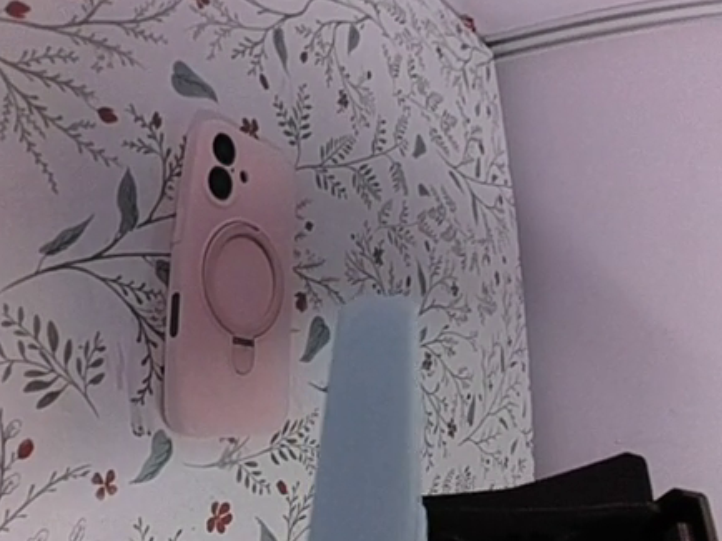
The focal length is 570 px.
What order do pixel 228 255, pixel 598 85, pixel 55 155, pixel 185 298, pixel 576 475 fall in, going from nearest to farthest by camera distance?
pixel 576 475 → pixel 55 155 → pixel 185 298 → pixel 228 255 → pixel 598 85

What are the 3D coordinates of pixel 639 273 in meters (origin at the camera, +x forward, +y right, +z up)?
(0.673, 0.359, 0.000)

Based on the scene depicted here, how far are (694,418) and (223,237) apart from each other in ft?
2.138

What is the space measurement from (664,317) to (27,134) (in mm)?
705

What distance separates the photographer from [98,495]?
0.646 feet

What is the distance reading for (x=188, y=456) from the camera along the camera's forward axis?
0.240m

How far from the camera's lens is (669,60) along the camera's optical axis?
650mm

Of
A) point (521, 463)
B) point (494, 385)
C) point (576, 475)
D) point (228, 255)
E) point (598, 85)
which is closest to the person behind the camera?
point (576, 475)

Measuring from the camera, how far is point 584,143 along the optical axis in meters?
0.711

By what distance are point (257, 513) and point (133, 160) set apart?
0.183 metres

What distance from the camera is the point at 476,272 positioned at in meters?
0.573

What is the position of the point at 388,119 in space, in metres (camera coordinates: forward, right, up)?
(0.443, 0.021, 0.121)

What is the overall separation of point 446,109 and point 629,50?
336 millimetres

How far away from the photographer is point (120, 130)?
0.749ft

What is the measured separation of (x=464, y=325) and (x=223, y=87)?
33.5 cm

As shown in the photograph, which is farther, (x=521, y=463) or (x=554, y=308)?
(x=554, y=308)

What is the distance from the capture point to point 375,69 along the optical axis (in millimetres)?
433

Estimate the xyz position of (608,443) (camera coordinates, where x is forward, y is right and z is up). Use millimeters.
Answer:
(690, 333, -230)

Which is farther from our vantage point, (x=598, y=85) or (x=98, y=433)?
(x=598, y=85)

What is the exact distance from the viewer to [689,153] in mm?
640

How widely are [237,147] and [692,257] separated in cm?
60.5

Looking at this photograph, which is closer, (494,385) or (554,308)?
(494,385)

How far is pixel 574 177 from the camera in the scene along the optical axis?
718mm
